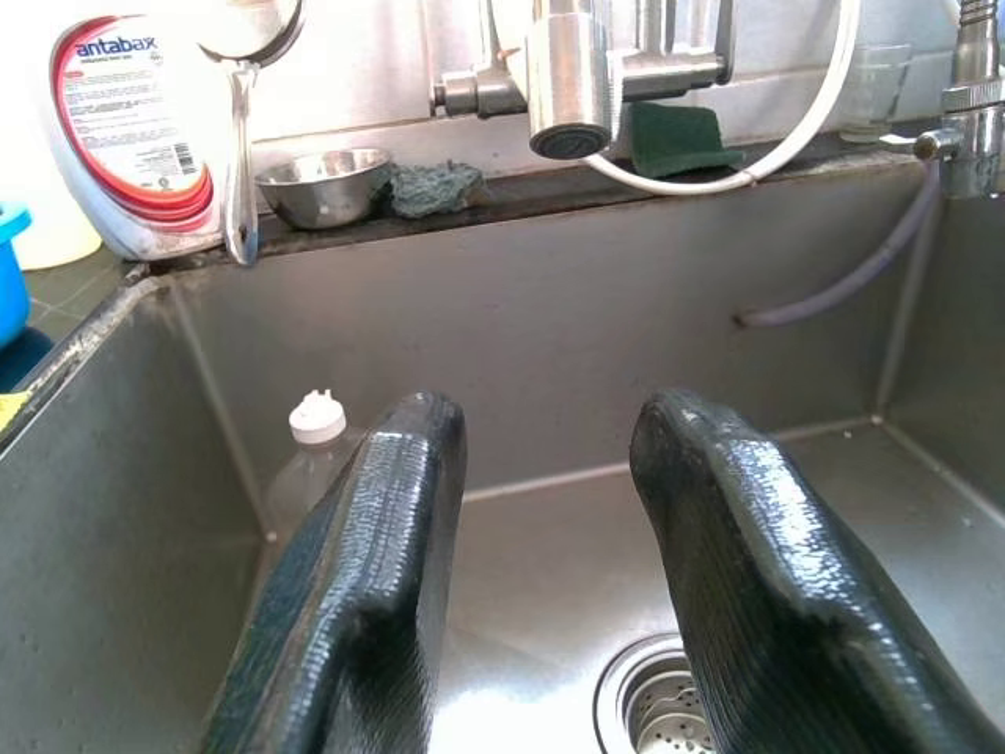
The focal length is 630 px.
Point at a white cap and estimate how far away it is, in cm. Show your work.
Location: (319, 417)
Edges: (290, 431), (341, 406)
Span in the image = sqrt((341 - 290)**2 + (431 - 406)**2) = 57 px
True span ~ 3.0 cm
Distance from the camera = focal length * true span / span in the image = 630 * 3.0 / 57 = 33.2 cm
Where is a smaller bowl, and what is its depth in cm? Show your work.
Location: (330, 189)
Edges: (267, 199), (388, 180)
Span in the image = sqrt((388 - 267)**2 + (199 - 180)**2) = 122 px
True span ~ 7.4 cm
Distance from the camera = focal length * true span / span in the image = 630 * 7.4 / 122 = 38.2 cm
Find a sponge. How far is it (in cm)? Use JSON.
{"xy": [676, 140], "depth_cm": 42.9}
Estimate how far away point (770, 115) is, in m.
0.45
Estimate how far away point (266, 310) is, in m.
0.40
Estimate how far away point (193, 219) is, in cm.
36.5
